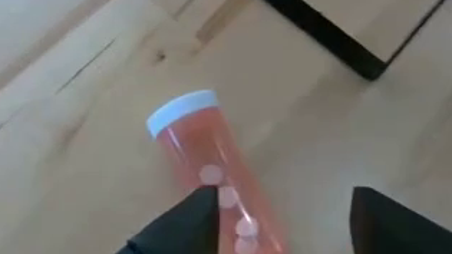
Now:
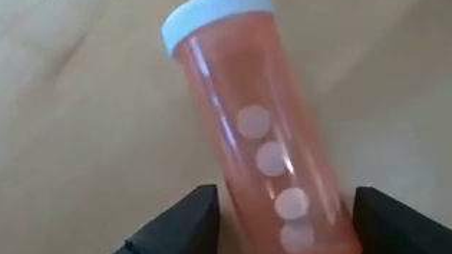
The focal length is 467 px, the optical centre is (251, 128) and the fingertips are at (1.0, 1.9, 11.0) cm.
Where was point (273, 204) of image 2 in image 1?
[231, 225]
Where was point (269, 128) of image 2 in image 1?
[222, 178]
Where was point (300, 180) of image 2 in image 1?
[247, 210]
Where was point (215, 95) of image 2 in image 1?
[187, 161]
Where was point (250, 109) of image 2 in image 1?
[208, 167]
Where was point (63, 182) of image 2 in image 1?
[74, 219]
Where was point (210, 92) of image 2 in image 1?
[182, 159]
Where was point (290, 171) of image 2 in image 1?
[240, 205]
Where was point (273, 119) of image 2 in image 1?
[225, 173]
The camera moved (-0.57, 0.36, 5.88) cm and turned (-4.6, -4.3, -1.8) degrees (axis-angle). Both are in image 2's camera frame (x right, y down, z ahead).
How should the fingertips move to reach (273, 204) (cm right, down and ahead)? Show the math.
Same point in image 1: (231, 225)
Lens distortion: small
With the camera's turn undone = (231, 225) rotated by (4.6, 4.3, 1.8) degrees = (264, 186)
Parallax in y = 186 − 204 = -18 px
Pixels from centre = 186 − 128 = 58 px
Depth = (focal length × move down − pixels from centre × move ahead) ÷ parallax = (467 × 0.36 − 58 × 5.88) ÷ (-18) = (168.12 − 341.04) ÷ (-18) = -172.92 ÷ (-18) = 9.6 cm
Right of the camera = (x − centre x) × depth ÷ focal length = (273 − 251) × 9.6 ÷ 467 = 0.5 cm
Down from the camera = (y − centre y) × depth ÷ focal length = (204 − 128) × 9.6 ÷ 467 = 1.6 cm
From the fingertips = (right, down, depth) − fingertips = (0.5, 1.6, 9.6) − (1.0, 1.9, 11.0) = (-0.5, -0.3, -1.4) cm
Between the fingers? yes
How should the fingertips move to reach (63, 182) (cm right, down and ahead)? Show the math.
Same point in image 1: (74, 219)
Lens distortion: small
With the camera's turn undone = (74, 219) rotated by (4.6, 4.3, 1.8) degrees = (113, 174)
Parallax in x = 113 − 63 = 50 px
Pixels from centre = 113 − 251 = -138 px
Depth = (focal length × move right − pixels from centre × move ahead) ÷ parallax = (467 × (-0.57) − (-138) × 5.88) ÷ 50 = (-266.19 − (-811.44)) ÷ 50 = 545.25 ÷ 50 = 10.9 cm
Right of the camera = (x − centre x) × depth ÷ focal length = (63 − 251) × 10.9 ÷ 467 = -4.4 cm
Down from the camera = (y − centre y) × depth ÷ focal length = (182 − 128) × 10.9 ÷ 467 = 1.3 cm
From the fingertips = (right, down, depth) − fingertips = (-4.4, 1.3, 10.9) − (1.0, 1.9, 11.0) = (-5.4, -0.6, -0.1) cm
Between the fingers? no
